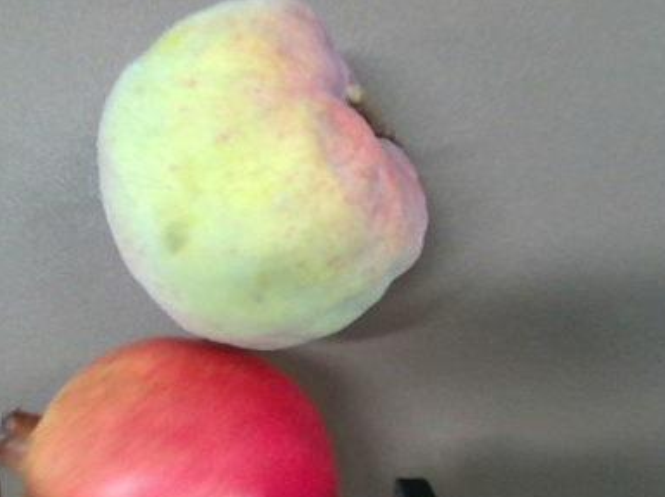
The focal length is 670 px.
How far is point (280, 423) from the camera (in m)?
0.15
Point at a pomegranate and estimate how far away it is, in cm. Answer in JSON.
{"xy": [177, 470], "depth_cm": 13.7}
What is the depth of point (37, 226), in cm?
21.1
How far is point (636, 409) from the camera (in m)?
0.18
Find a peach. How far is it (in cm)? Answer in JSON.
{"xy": [265, 213], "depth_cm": 12.9}
